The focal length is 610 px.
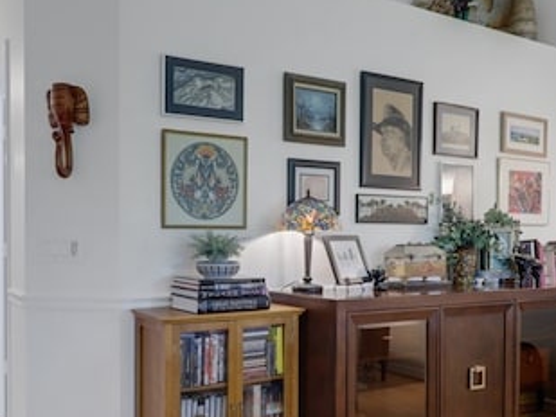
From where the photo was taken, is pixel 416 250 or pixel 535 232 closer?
pixel 416 250

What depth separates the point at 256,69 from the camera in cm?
291

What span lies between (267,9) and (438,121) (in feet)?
3.95

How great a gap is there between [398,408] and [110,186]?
1.55 metres

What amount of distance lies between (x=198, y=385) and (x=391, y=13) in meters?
2.24

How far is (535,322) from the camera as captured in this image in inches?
123

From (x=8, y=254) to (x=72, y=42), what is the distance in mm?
1083

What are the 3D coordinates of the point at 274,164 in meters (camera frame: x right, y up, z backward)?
(-0.02, 0.20, -2.93)

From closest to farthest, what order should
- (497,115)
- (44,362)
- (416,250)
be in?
(44,362), (416,250), (497,115)

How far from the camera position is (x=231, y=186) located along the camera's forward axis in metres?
2.78

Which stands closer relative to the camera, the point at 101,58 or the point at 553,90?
the point at 101,58

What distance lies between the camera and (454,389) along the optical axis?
8.97 ft

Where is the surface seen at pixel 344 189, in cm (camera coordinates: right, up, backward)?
(34, 9, -317)

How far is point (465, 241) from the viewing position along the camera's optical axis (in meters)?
3.18

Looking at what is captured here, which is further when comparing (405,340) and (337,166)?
(337,166)

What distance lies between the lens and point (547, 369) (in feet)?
10.5

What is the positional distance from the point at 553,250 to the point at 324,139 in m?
1.52

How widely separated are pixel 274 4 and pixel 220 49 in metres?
0.39

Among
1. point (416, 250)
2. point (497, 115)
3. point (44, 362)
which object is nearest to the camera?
point (44, 362)

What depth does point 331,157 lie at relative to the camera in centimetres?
314

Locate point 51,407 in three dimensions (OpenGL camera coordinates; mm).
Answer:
(-960, -839, -2428)

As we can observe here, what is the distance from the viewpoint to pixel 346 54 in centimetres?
322

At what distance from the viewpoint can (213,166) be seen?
2.74 metres
